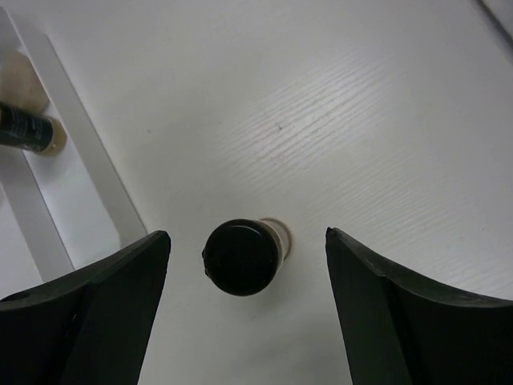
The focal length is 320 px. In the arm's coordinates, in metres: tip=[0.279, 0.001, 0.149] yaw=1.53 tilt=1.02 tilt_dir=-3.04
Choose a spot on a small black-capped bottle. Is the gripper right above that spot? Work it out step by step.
Small black-capped bottle: at (244, 253)
Spot straight below the gripper: (256, 236)
Gap right in the image ≈ -0.007 m
Gap up in the image ≈ -0.009 m
Image right, in the arm's axes = (cos(yaw), sin(yaw)) = (cos(1.53), sin(1.53)) = (0.041, 0.999)
Image up, in the arm's axes = (-sin(yaw), cos(yaw)) = (-0.999, 0.041)
Move = gap right × image right + gap up × image up = -0.007 × (0.041, 0.999) + (-0.009) × (-0.999, 0.041) = (0.009, -0.007) m
New position = tip + move = (0.279, 0.001) + (0.009, -0.007) = (0.288, -0.006) m
Length of the move = √(0.009² + (-0.007)²) = 0.011 m
Lined up (within 0.02 m)? 0.011 < 0.02, so yes
